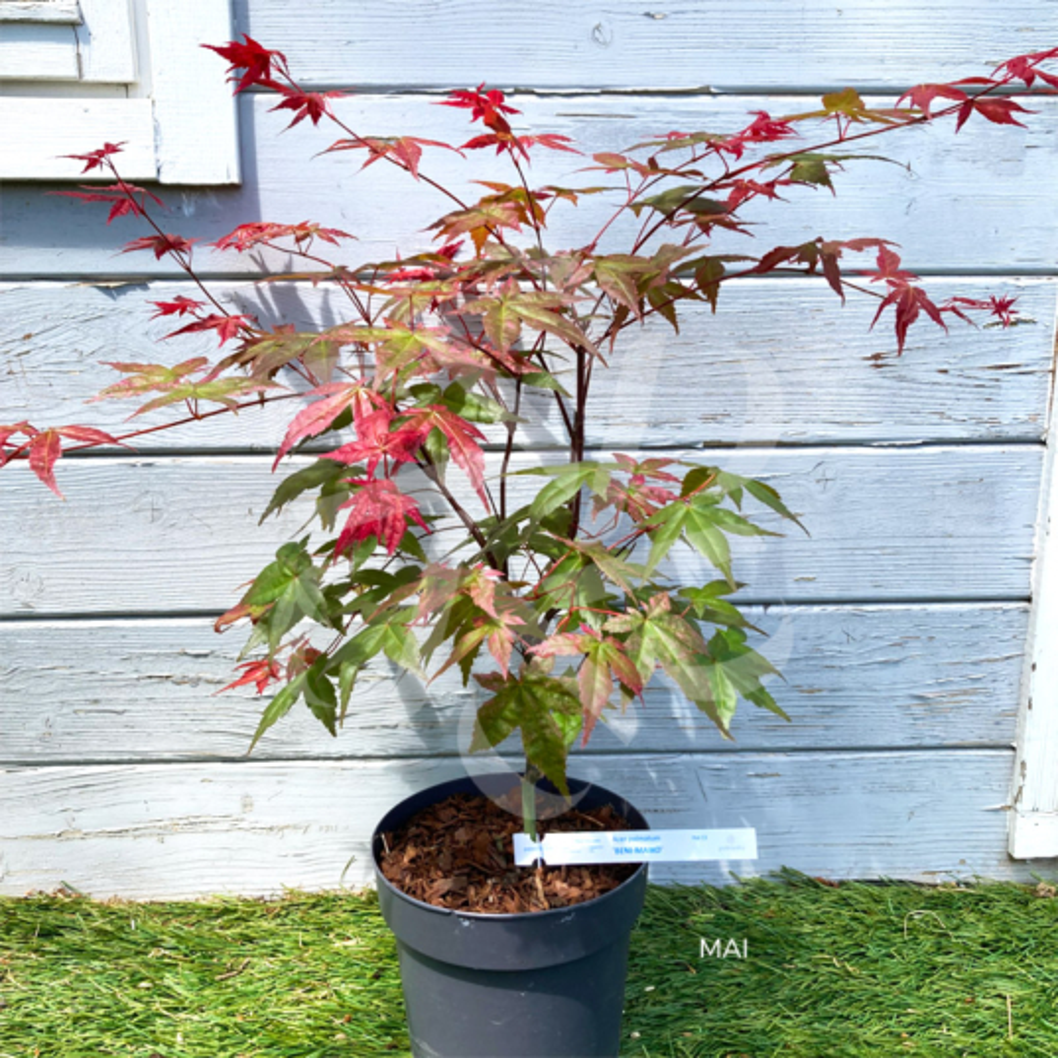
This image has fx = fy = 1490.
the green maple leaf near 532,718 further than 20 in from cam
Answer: yes
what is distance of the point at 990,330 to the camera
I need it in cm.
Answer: about 123.3 cm
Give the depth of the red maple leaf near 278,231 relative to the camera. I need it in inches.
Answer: about 43.0 in
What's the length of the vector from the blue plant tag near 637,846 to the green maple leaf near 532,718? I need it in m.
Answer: about 0.142 m
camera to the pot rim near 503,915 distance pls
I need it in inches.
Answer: about 39.7 in
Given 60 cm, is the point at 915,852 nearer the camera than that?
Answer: no
